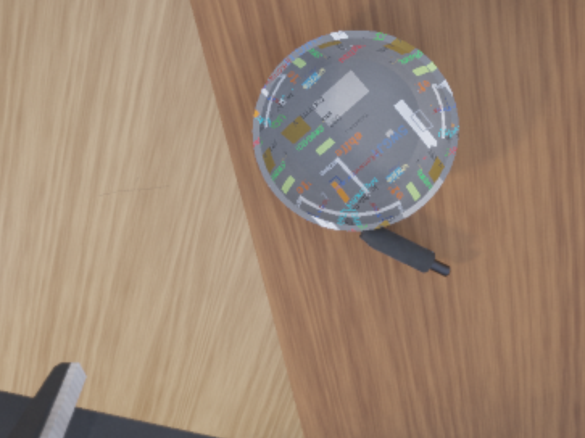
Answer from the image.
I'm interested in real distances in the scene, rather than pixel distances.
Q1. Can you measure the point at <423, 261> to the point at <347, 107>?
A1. roughly 7.8 centimeters

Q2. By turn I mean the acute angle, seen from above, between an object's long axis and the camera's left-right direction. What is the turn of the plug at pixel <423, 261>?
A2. roughly 27°

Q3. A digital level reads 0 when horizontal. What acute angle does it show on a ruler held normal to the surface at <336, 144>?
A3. roughly 90°

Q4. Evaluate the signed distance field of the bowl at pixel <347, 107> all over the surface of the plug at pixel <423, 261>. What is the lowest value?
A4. roughly 1.0 centimeters

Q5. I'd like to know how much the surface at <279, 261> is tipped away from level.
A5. roughly 0°

